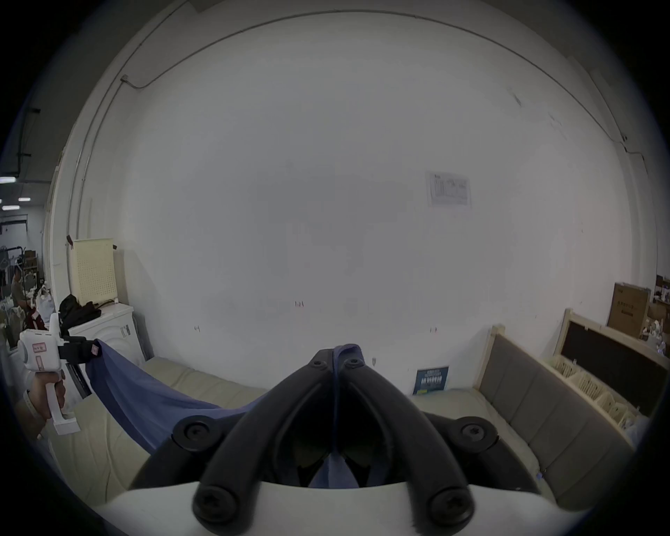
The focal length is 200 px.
The z-distance from the camera to pixel (x=470, y=246) is 29.5 inches.
Pixel (x=280, y=116) and pixel (x=283, y=340) sit about 43.6 inches from each other.
Measured from the camera, pixel (x=229, y=399) is 28.8 inches away.
Pixel (x=222, y=166) appears at a camera distance of 32.6 inches.
The scene depth at pixel (x=420, y=219) is 30.0 inches.
Between pixel (x=470, y=246) and pixel (x=222, y=166), the distance is 49.9 inches.
In this image, the depth of pixel (x=280, y=116) is roughly 30.4 inches.
From the viewpoint of this photo, pixel (x=500, y=320) is 29.6 inches away.
